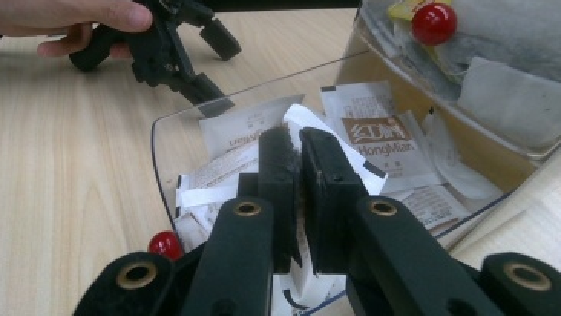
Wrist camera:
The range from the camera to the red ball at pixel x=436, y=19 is 5.2in.
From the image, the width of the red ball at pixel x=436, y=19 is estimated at 0.6in.
